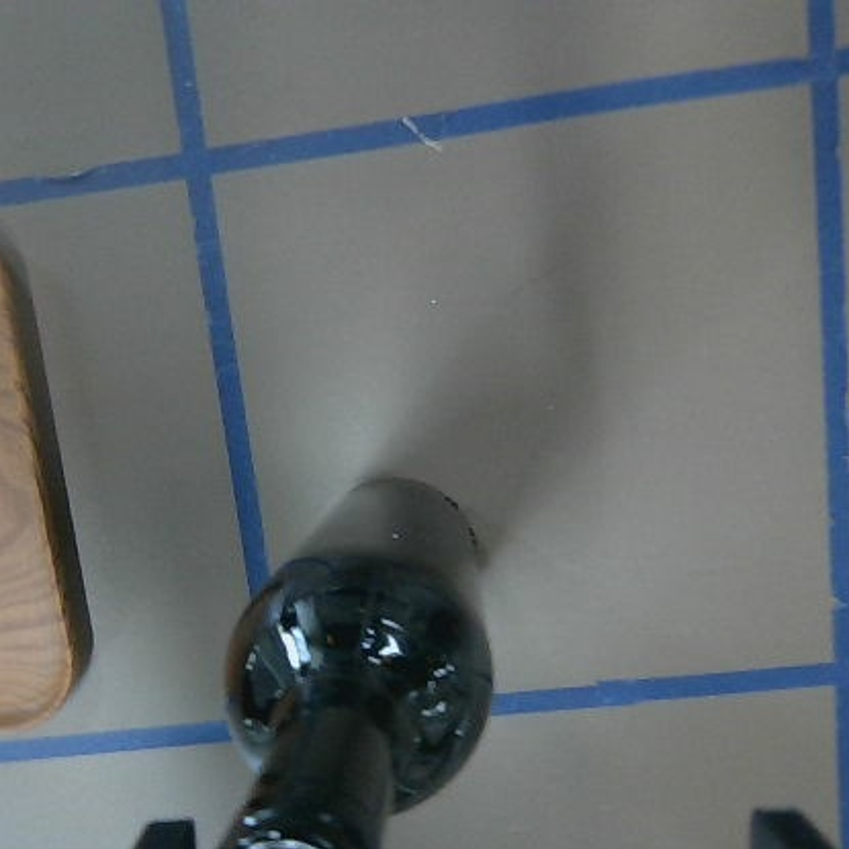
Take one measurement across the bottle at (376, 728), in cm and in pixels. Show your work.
True span ≈ 6.6 cm
Edge pixels: (229, 718), (478, 736)
Apparent span = √((478 - 229)² + (736 - 718)²) = 250 px
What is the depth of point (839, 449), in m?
0.383
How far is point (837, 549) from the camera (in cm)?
39.0
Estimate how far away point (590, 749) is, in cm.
41.3
